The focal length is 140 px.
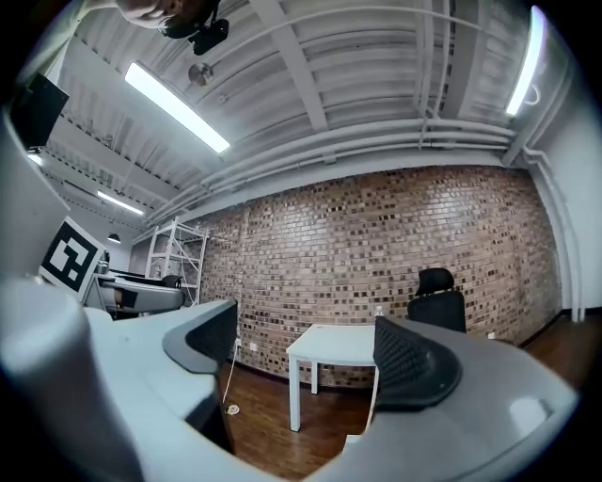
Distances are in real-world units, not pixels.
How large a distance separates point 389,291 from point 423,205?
3.055 feet

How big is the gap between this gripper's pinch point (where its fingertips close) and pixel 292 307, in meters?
1.411

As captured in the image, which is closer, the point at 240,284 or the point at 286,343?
the point at 286,343

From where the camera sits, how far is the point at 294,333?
125.6 centimetres

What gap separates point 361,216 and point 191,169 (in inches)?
108.48

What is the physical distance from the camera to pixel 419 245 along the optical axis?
3.592 feet

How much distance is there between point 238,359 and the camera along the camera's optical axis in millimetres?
1350

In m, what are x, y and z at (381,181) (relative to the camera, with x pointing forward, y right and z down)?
(1.402, 0.891, -0.624)

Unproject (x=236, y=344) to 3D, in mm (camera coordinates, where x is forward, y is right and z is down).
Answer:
(1422, -809, 1332)

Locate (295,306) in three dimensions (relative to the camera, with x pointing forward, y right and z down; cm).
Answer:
(134.1, -5.9, 70.0)

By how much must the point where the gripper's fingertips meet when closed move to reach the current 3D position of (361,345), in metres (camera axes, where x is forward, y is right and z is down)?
(0.597, 0.374, 0.615)

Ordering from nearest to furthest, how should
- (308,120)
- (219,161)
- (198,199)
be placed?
(308,120) → (219,161) → (198,199)

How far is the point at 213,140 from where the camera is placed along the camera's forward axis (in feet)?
3.436

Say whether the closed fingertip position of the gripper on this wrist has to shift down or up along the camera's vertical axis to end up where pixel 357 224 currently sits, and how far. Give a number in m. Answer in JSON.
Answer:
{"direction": "up", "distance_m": 0.179}

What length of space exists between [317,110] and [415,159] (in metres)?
1.270

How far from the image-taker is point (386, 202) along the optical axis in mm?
1322

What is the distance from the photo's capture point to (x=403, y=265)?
3.631 feet

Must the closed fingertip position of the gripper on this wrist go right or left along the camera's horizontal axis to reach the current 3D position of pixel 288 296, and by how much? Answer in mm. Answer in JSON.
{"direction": "left", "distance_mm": 132}

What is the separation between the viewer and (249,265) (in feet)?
5.501

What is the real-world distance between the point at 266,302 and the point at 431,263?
1700 mm

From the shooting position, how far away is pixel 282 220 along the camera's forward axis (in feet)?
5.555

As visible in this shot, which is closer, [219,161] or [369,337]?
[369,337]

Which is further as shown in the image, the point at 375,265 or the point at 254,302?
the point at 254,302

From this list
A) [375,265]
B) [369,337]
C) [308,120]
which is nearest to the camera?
[369,337]

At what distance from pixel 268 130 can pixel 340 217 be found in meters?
1.393

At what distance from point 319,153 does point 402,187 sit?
38.56 inches

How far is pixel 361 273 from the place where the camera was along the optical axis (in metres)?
1.224
